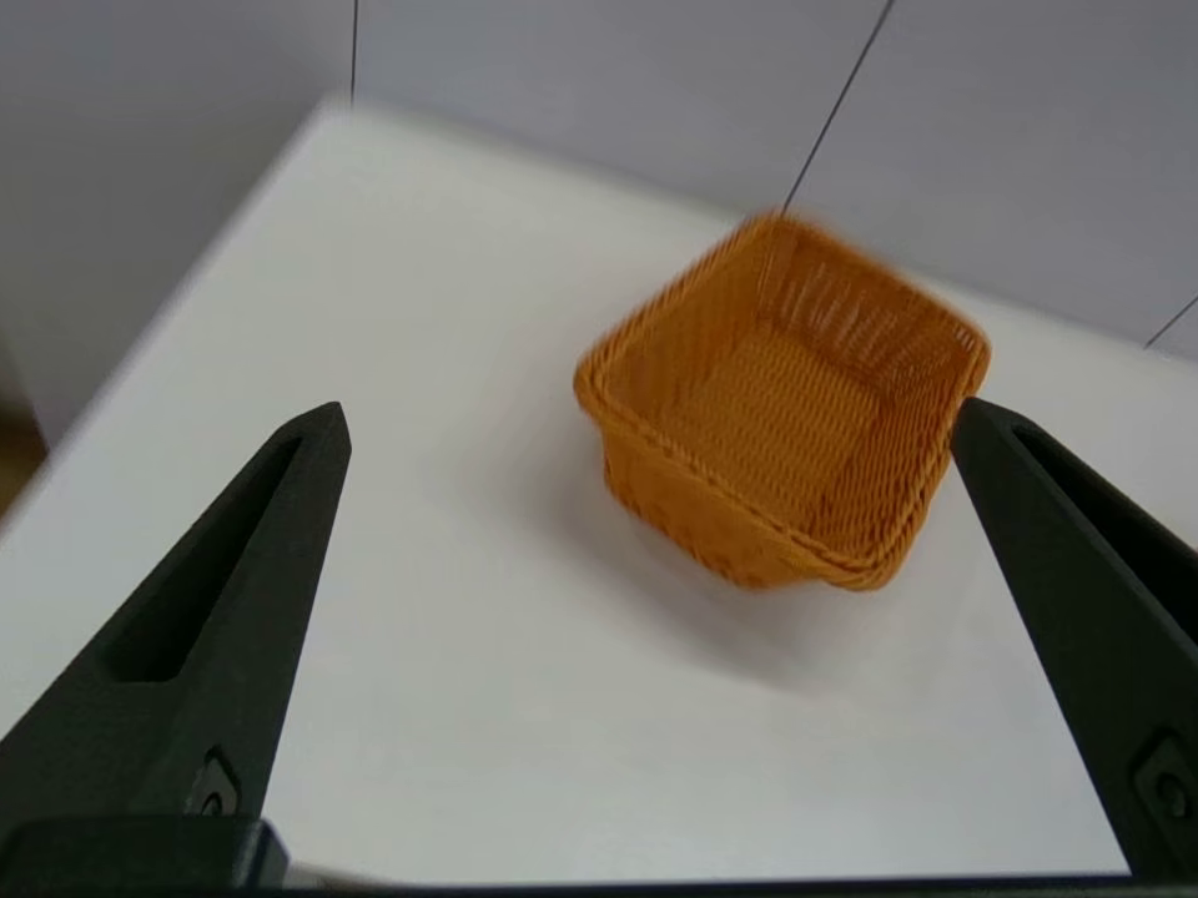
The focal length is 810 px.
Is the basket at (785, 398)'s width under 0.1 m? No
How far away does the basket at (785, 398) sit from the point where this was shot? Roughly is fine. Approximately 24 in
